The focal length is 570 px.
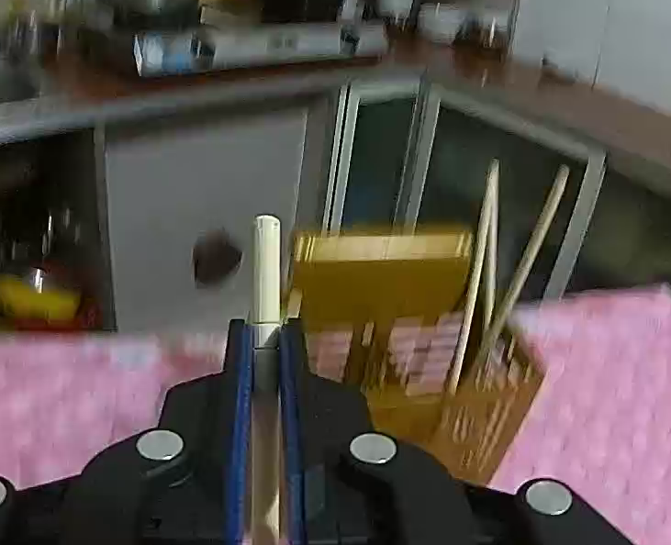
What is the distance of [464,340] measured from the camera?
33.6 centimetres

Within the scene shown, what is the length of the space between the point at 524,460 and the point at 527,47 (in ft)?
5.610

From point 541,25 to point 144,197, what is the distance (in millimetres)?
1410

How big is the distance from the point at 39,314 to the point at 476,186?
1.122m

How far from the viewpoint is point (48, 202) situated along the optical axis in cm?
120.3

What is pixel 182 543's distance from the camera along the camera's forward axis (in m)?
0.065

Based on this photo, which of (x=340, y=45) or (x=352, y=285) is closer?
(x=352, y=285)

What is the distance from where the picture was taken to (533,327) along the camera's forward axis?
0.535m

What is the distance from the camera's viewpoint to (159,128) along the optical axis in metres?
1.037

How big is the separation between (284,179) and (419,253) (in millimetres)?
1092

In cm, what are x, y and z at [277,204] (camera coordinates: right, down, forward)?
(-14.3, -17.0, 139.9)

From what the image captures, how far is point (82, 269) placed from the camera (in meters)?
1.172

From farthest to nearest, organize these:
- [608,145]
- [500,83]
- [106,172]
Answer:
1. [500,83]
2. [608,145]
3. [106,172]

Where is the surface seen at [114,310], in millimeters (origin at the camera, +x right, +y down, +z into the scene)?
(-473, 90, 1161)

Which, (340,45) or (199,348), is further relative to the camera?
(340,45)

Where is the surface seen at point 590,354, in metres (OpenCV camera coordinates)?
(0.248, 0.084, 0.508)

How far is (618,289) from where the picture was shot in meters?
1.281

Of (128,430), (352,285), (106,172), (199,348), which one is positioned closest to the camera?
(352,285)

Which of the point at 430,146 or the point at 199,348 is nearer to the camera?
the point at 199,348

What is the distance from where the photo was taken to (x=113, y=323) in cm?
118.2

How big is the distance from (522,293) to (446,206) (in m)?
0.332

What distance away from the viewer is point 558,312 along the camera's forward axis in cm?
56.1

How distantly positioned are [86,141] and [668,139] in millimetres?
1334
